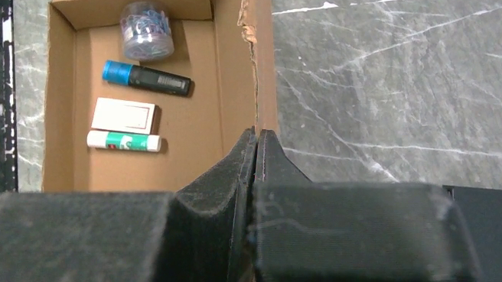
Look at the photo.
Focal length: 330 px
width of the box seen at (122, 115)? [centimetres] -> 3.8 cm
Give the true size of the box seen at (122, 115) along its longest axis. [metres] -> 0.077 m
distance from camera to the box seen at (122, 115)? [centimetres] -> 39.8 cm
